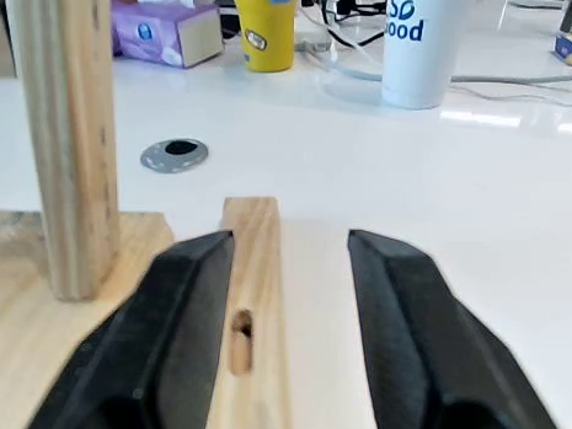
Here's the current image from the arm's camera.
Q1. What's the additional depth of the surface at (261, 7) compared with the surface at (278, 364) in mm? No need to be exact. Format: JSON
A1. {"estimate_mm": 308}

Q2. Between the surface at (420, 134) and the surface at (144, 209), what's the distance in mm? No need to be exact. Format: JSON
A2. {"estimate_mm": 256}

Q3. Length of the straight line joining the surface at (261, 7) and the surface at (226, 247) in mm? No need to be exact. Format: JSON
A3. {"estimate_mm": 450}

